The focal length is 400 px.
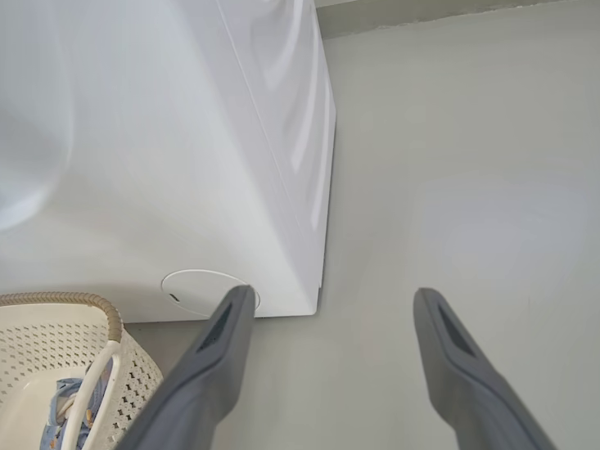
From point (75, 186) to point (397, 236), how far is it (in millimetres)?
377

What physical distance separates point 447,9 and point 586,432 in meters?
0.828

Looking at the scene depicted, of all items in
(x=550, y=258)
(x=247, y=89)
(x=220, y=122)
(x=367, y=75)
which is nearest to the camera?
(x=220, y=122)

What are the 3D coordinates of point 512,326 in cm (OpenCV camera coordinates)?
(22.9, 10.9, 41.6)

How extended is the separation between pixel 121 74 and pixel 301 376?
345mm

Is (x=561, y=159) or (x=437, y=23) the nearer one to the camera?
(x=561, y=159)

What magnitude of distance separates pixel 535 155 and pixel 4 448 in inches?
31.94

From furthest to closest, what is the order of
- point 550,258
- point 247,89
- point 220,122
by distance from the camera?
point 550,258 → point 247,89 → point 220,122

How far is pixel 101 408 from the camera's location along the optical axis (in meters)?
0.342

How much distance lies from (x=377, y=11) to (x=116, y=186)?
0.761 m

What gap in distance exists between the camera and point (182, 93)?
0.255 meters

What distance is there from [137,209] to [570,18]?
0.879 meters

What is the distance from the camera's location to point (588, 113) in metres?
0.586

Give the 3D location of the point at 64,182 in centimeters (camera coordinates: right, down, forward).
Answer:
(-18.8, -3.4, 32.9)

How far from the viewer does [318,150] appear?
1.778 feet

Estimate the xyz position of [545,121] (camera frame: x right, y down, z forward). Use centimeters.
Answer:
(38.3, -16.1, 60.0)

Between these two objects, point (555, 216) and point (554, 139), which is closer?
point (555, 216)

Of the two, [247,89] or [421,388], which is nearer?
[247,89]

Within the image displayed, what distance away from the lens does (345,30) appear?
0.905 meters

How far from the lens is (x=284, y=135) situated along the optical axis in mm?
391

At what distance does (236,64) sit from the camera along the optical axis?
0.940 feet

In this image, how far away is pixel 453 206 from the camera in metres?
0.545

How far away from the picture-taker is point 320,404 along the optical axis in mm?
417
